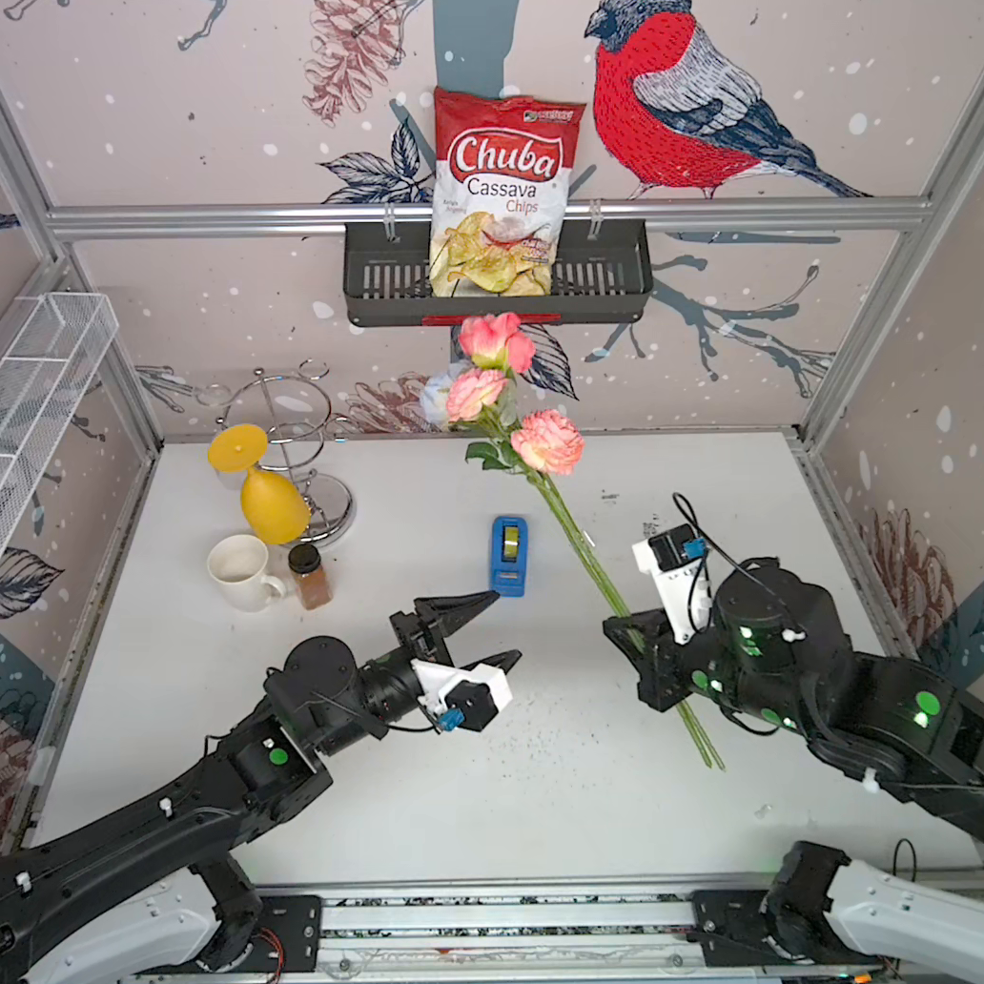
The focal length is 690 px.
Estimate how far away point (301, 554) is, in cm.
96.2
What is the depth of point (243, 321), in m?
1.10
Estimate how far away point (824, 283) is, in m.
1.05
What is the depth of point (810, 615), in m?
0.46
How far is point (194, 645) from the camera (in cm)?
97.9
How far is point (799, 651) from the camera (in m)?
0.47
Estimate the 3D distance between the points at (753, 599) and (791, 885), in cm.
36.7
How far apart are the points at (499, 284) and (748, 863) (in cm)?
75.4
